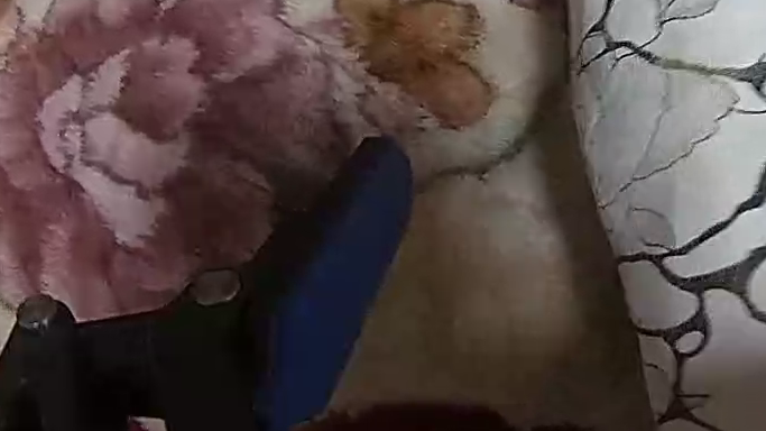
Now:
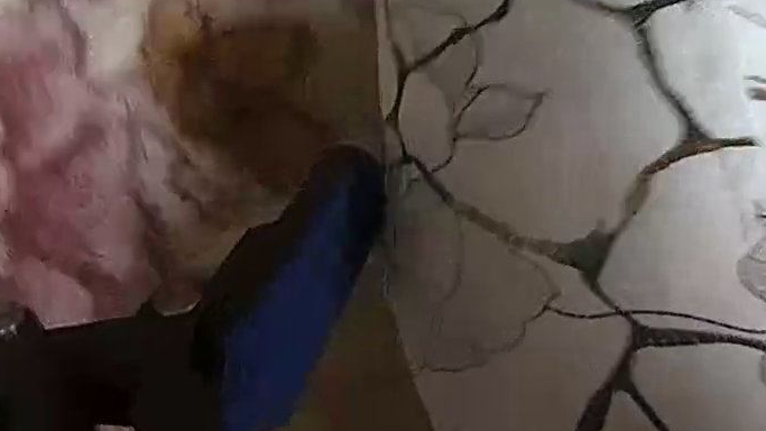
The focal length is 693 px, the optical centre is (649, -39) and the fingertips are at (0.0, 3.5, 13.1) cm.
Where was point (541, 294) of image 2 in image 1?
[727, 101]
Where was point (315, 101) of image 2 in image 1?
[482, 64]
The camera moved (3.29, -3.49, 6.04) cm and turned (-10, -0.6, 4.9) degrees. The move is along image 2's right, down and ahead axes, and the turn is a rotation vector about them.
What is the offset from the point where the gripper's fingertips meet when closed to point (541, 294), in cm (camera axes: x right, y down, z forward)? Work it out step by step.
Match in image 1: (727, 101)
Lens distortion: too large to triangulate
Depth by eye ≈ 8.6 cm
Right of the camera ≈ -1.5 cm
Down from the camera ≈ 4.5 cm
Offset = (right, down, depth) - fingertips = (-1.5, 4.5, 8.6) - (0.0, 3.5, 13.1) = (-1.5, 1.0, -4.5) cm
Would closing now pinch that exact spot? maybe
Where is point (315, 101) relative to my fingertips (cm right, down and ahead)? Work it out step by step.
Match in image 1: (482, 64)
Lens distortion: too large to triangulate
Depth by eye ≈ 15.2 cm
Right of the camera ≈ -8.1 cm
Down from the camera ≈ 3.4 cm
Offset = (right, down, depth) - fingertips = (-8.1, 3.4, 15.2) - (0.0, 3.5, 13.1) = (-8.1, -0.1, 2.1) cm
Would closing now pinch that exact spot? no
